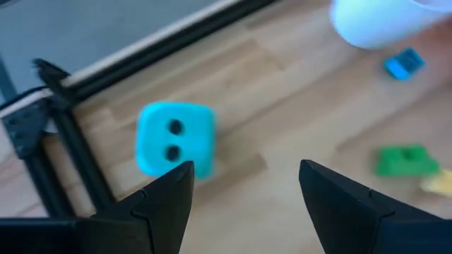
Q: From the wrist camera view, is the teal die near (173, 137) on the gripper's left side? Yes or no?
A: yes
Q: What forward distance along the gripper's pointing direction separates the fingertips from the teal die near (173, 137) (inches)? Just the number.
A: 5.0
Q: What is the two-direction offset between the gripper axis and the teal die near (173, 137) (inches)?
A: 2.7 to the left and 1.4 down
